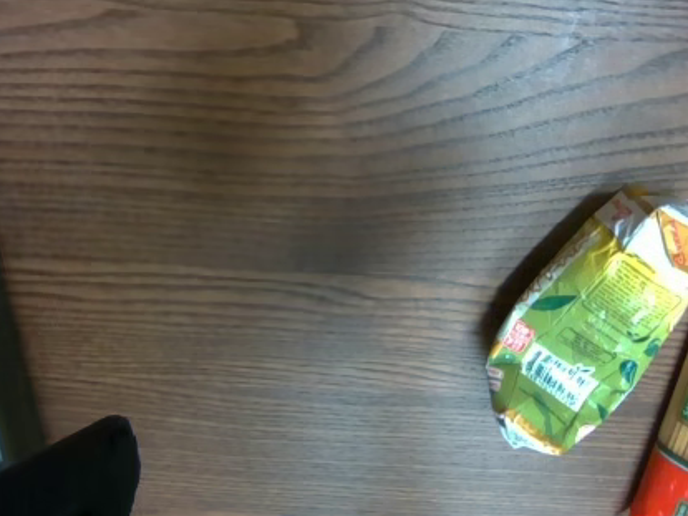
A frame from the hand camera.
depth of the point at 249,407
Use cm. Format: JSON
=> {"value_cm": 32.3}
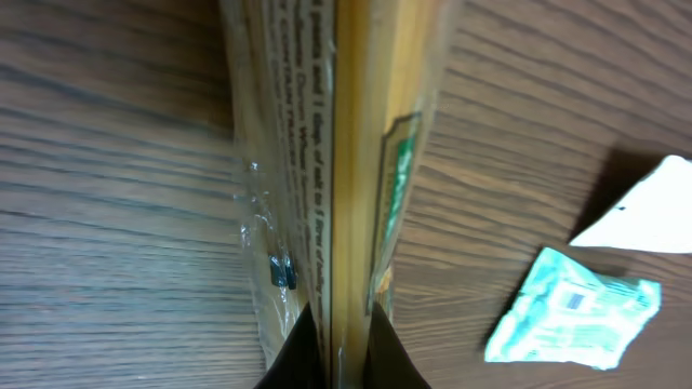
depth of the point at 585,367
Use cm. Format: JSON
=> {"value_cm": 35.1}
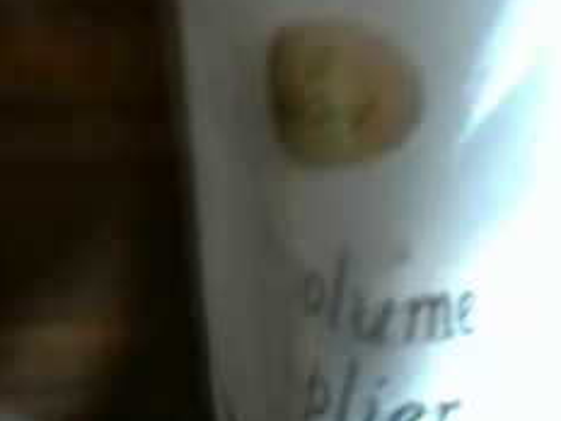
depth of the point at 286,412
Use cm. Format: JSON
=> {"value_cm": 6.1}
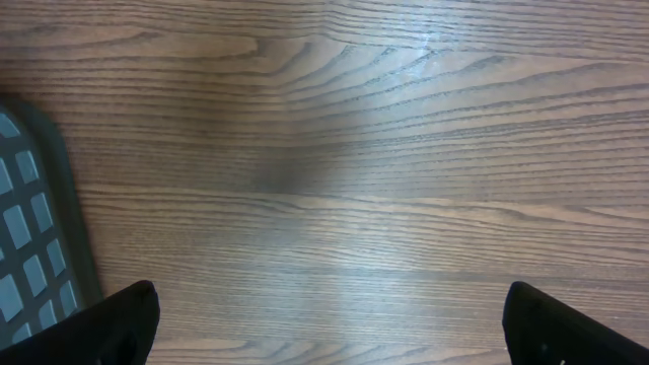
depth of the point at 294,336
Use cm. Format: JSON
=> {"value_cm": 33.8}
